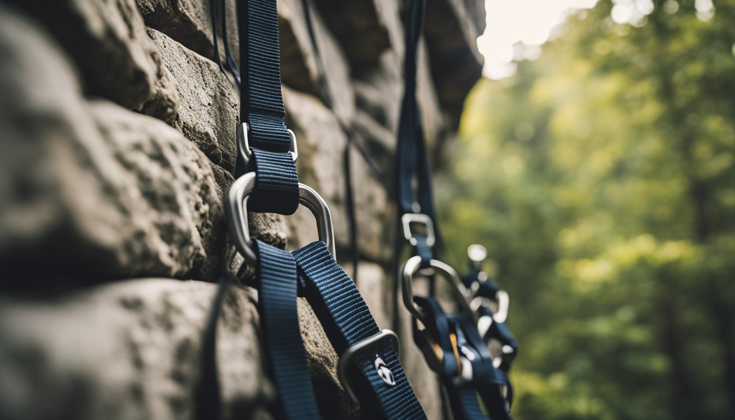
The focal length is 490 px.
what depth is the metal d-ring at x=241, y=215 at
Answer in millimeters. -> 320 mm
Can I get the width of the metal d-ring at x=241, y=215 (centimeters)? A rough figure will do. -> 7 cm
